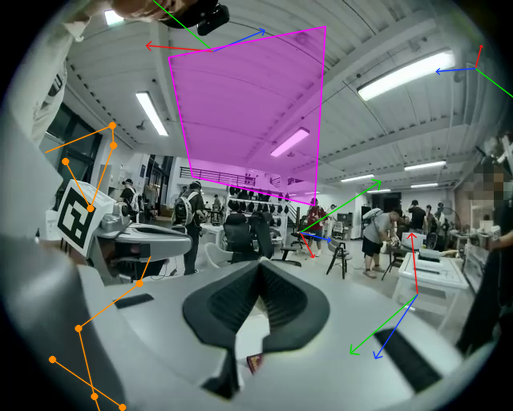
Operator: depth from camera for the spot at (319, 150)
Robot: roughly 2.96 m
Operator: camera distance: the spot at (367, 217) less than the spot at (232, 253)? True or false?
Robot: false
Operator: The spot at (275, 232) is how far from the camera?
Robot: roughly 3.60 m
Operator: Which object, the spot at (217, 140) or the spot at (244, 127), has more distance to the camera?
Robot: the spot at (217, 140)
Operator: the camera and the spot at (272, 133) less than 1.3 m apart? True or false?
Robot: false
